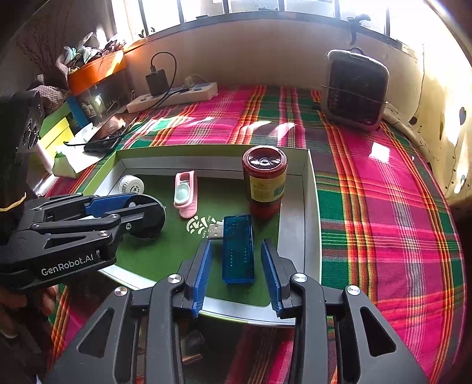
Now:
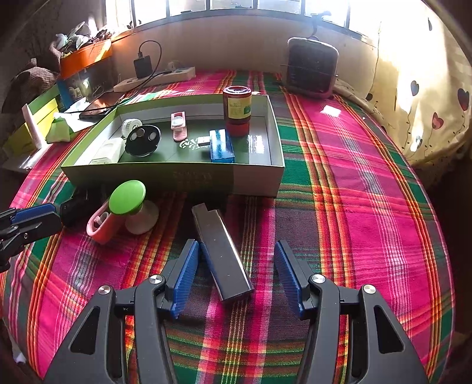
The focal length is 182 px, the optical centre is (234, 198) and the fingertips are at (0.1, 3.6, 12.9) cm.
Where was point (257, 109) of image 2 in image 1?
[292, 166]
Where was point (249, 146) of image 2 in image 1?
[279, 233]
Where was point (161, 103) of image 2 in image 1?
[166, 151]
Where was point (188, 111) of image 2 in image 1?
[200, 164]
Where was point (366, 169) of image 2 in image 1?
[414, 258]
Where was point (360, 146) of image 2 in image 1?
[412, 215]
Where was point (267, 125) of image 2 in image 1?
[306, 196]
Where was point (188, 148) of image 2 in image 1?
[198, 234]
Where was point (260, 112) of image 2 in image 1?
[297, 169]
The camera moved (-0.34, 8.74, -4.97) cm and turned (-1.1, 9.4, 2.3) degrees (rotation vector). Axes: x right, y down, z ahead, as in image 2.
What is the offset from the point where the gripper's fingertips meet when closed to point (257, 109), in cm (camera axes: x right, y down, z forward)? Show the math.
Same point in image 1: (292, 166)
Lens distortion: too large to triangulate
Estimated depth ≈ 23.2 cm
Right of the camera ≈ 3.2 cm
Down from the camera ≈ -12.4 cm
From the fingertips = (right, down, depth) - fingertips = (3.2, -12.4, 23.2) - (0.1, 3.6, 12.9) = (3.1, -16.0, 10.3) cm
Between the fingers? no
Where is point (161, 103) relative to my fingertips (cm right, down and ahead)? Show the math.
Same point in image 1: (166, 151)
Lens distortion: too large to triangulate
Estimated depth ≈ 22.8 cm
Right of the camera ≈ -10.9 cm
Down from the camera ≈ -14.1 cm
From the fingertips = (right, down, depth) - fingertips = (-10.9, -14.1, 22.8) - (0.1, 3.6, 12.9) = (-11.0, -17.7, 9.9) cm
Between the fingers? no
